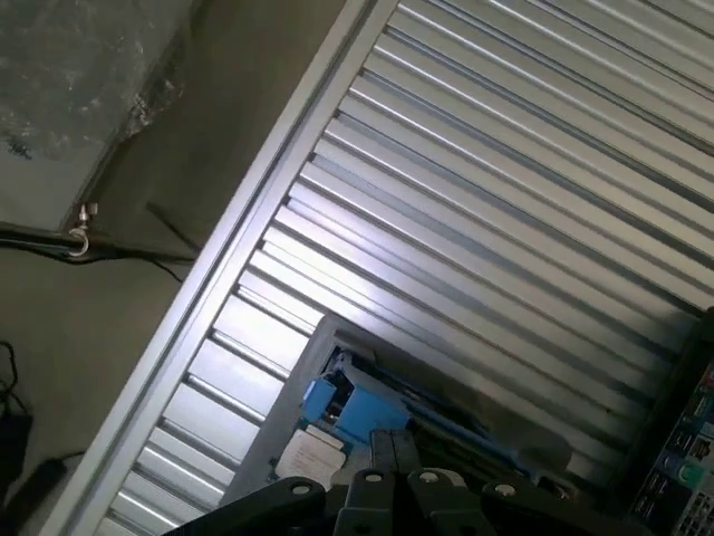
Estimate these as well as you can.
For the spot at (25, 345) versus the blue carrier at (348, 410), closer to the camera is the blue carrier at (348, 410).
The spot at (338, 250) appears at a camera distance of 34.3 cm.
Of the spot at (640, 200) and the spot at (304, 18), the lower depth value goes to the spot at (640, 200).
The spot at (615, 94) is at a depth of 34.5 cm.
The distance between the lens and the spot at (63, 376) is 118.6 cm.
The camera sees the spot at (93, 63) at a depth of 99.5 cm.
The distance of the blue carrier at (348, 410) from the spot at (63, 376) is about 130.5 cm.
